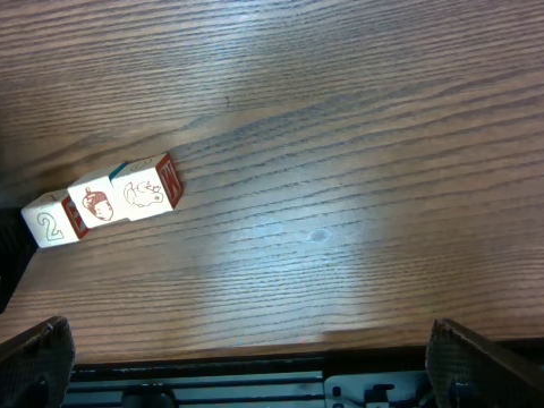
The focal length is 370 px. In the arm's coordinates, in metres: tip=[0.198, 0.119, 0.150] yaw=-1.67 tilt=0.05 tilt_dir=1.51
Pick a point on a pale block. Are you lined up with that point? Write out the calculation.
Pale block: at (56, 226)
Where the gripper would land: (262, 154)
Offset right in the image ≈ -0.133 m
Offset up in the image ≈ -0.042 m
Image right, in the arm's axes = (cos(yaw), sin(yaw)) = (cos(-1.67), sin(-1.67)) = (-0.099, -0.995)
Image up, in the arm's axes = (-sin(yaw), cos(yaw)) = (0.995, -0.099)
Move = offset right × image right + offset up × image up = -0.133 × (-0.099, -0.995) + (-0.042) × (0.995, -0.099) = (-0.029, 0.136) m
Target = tip + move = (0.198, 0.119) + (-0.029, 0.136) = (0.169, 0.255) m
Length of the move = √((-0.029)² + 0.136²) = 0.139 m
Lined up (within 0.02 m)? 0.139 ≥ 0.02, so no
